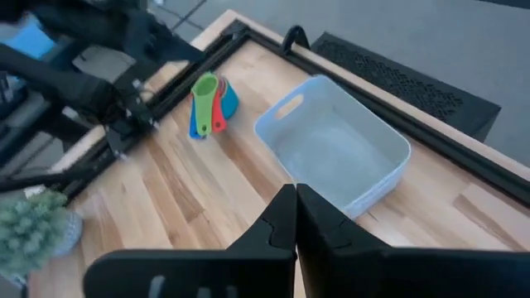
Estimate the left/right move needed to align the gripper with the flat handles. A rough figure will do. Spell it out.
Answer: Left thirteen centimetres
Where along the depth axis is the flat handles, counting from the camera? A rough figure will do. Spell it out.
Answer: Fifty centimetres
